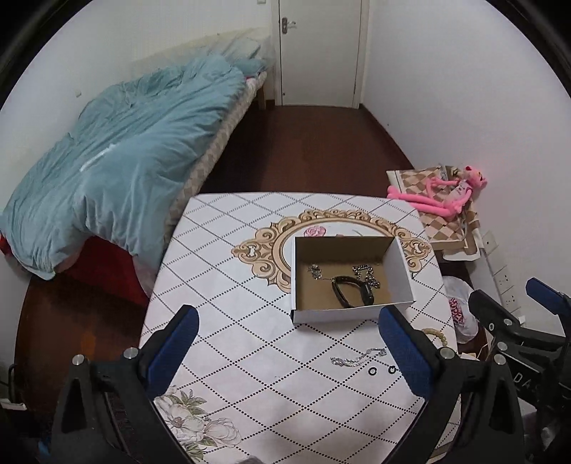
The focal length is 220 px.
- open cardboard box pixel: 402,266
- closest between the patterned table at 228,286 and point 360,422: Point 360,422
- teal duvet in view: Yes
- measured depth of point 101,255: 41.7 cm
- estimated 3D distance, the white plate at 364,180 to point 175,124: No white plate in this image
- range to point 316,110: 200.3 cm
